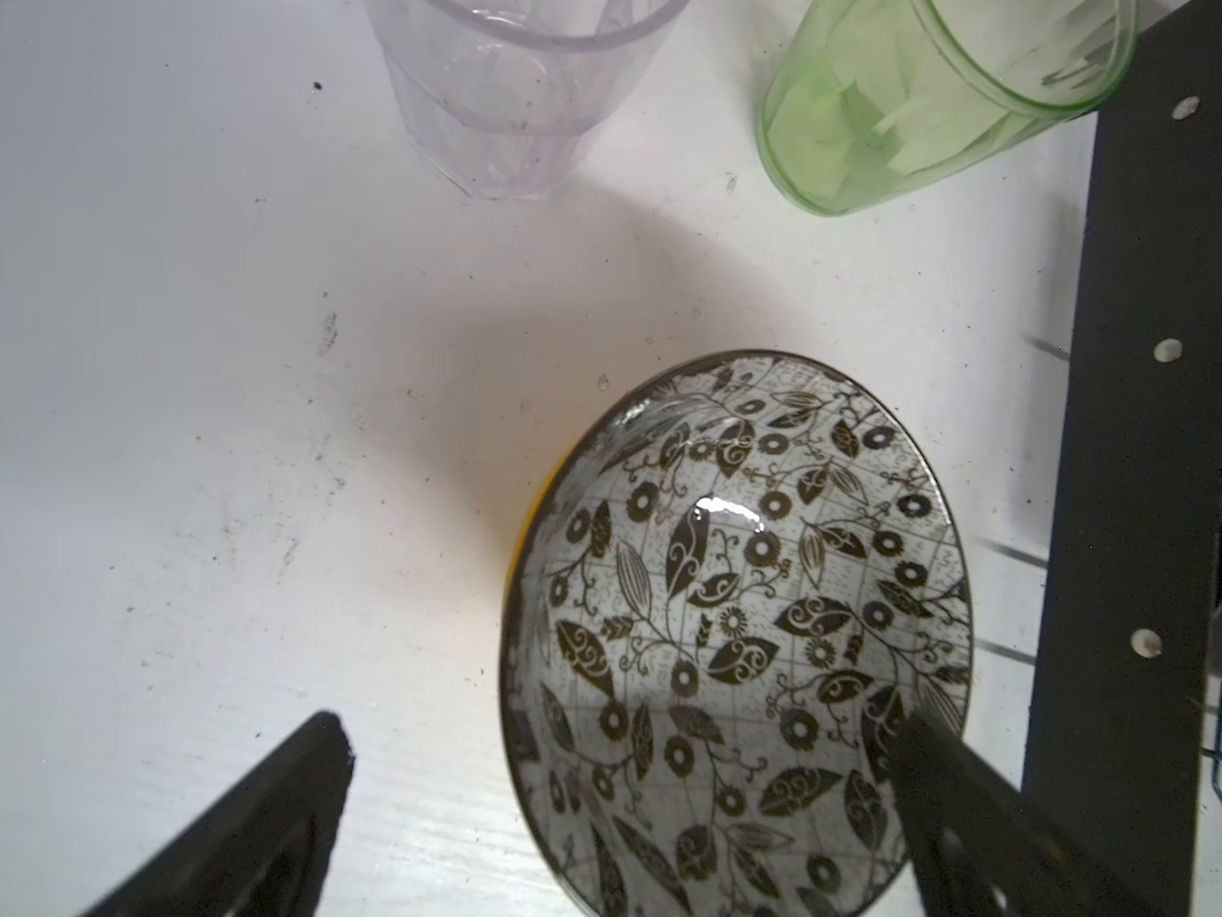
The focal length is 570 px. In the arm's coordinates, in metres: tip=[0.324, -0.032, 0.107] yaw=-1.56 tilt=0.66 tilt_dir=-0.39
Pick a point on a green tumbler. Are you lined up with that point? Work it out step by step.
Green tumbler: at (890, 96)
Where the gripper would land if lowered straight down: (557, 663)
Gap right in the image ≈ 0.093 m
Gap up in the image ≈ 0.143 m
Image right, in the arm's axes = (cos(yaw), sin(yaw)) = (cos(-1.56), sin(-1.56)) = (0.011, -1.000)
Image up, in the arm's axes = (-sin(yaw), cos(yaw)) = (1.000, 0.011)
Move = gap right × image right + gap up × image up = 0.093 × (0.011, -1.000) + 0.143 × (1.000, 0.011) = (0.144, -0.091) m
Target = tip + move = (0.324, -0.032) + (0.144, -0.091) = (0.468, -0.123) m
Length of the move = √(0.144² + (-0.091)²) = 0.170 m
Lined up (within 0.02 m)? 0.170 ≥ 0.02, so no
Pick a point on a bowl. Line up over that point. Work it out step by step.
Bowl: at (740, 605)
Where the gripper would land if lowered straight down: (557, 663)
Gap right in the image ≈ 0.060 m
Gap up in the image ≈ 0.006 m
Image right, in the arm's axes = (cos(yaw), sin(yaw)) = (cos(-1.56), sin(-1.56)) = (0.011, -1.000)
Image up, in the arm's axes = (-sin(yaw), cos(yaw)) = (1.000, 0.011)
Move = gap right × image right + gap up × image up = 0.060 × (0.011, -1.000) + 0.006 × (1.000, 0.011) = (0.007, -0.060) m
Target = tip + move = (0.324, -0.032) + (0.007, -0.060) = (0.331, -0.092) m
Length of the move = √(0.007² + (-0.060)²) = 0.060 m
Lined up before moving (within 0.02 m)? 0.060 ≥ 0.02, so no
